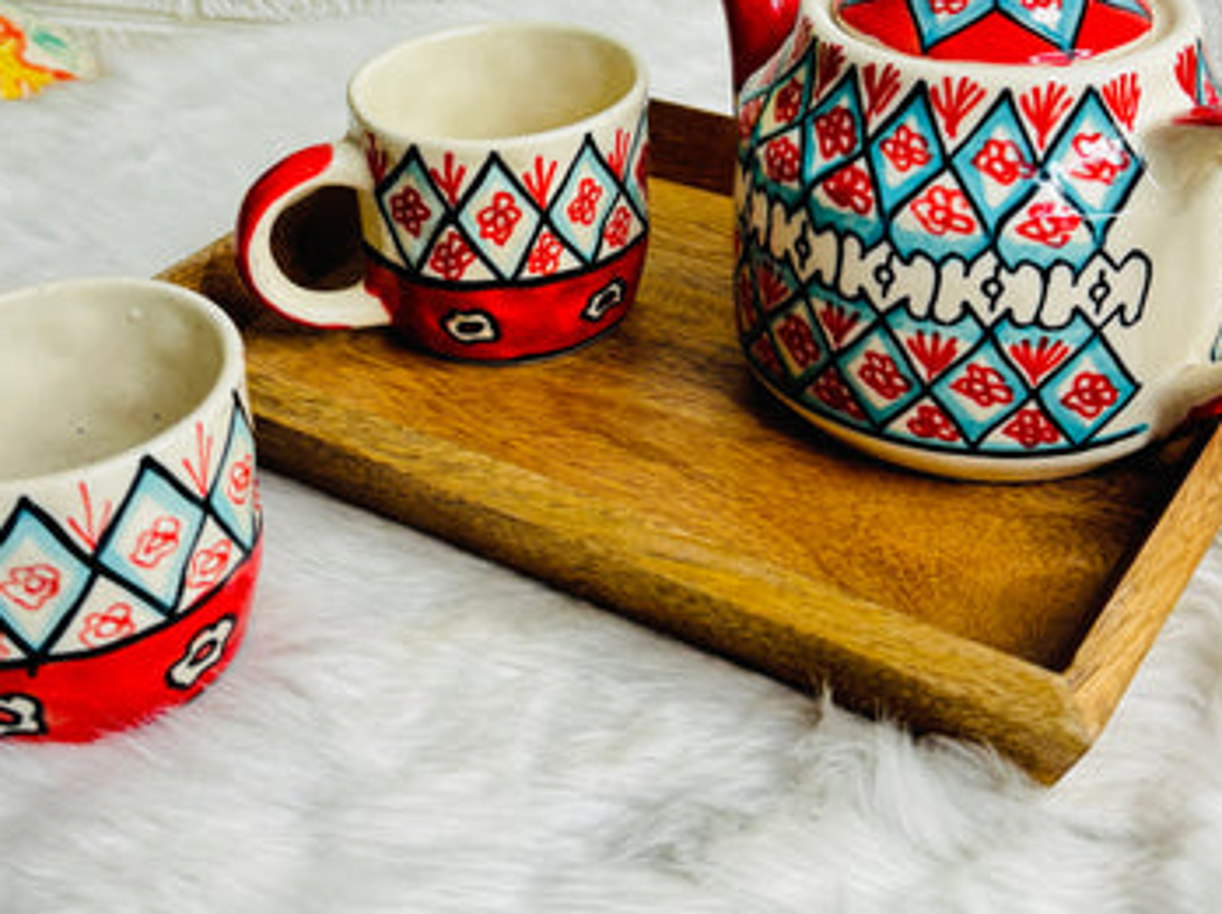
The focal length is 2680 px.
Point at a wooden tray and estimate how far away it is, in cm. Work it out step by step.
Position in the image: (768, 492)
Opposite edges: (169, 271), (1178, 597)
Apparent size = sqrt((1178 - 169)**2 + (597 - 271)**2) = 1060 px
True size ~ 24.6 cm
Distance = focal length * true size / apparent size = 2680 * 24.6 / 1060 = 62.2 cm
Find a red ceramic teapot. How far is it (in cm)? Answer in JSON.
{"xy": [1010, 194], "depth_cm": 59.0}
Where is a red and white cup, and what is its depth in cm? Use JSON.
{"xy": [22, 520], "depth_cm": 54.0}
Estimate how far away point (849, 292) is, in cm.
61.1
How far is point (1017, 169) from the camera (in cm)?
59.0
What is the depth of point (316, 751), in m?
0.580
